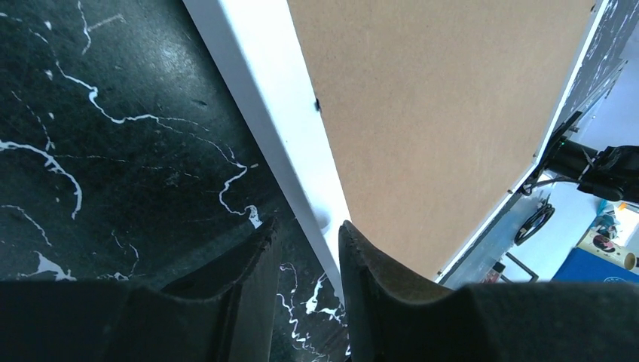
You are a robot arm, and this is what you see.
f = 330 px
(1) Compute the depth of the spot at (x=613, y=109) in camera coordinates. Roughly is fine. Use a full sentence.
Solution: From where the picture was taken, the spot at (x=613, y=109) is about 75 centimeters away.
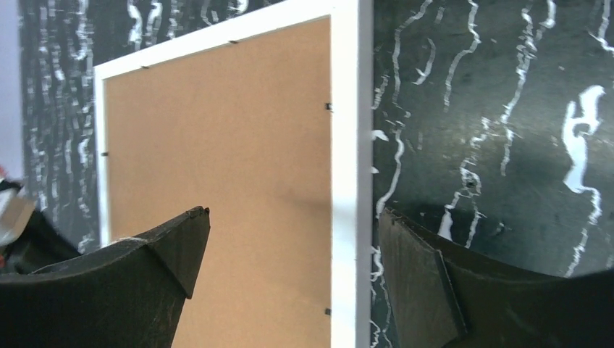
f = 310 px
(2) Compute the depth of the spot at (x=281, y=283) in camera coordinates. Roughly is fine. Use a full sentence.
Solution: From where the picture was taken, the spot at (x=281, y=283) is about 24 centimeters away.
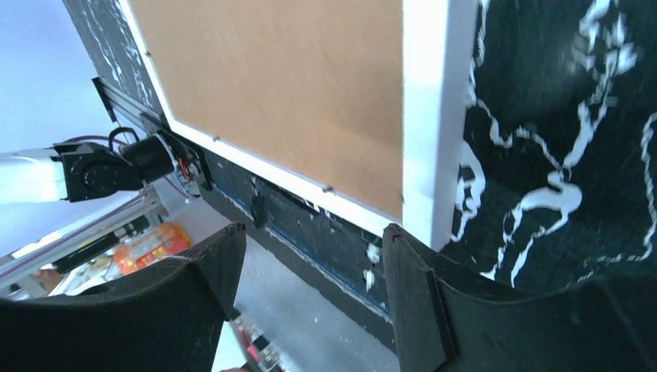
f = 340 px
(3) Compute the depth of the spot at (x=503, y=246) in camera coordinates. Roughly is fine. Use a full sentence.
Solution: From where the picture was taken, the spot at (x=503, y=246) is about 18 centimeters away.
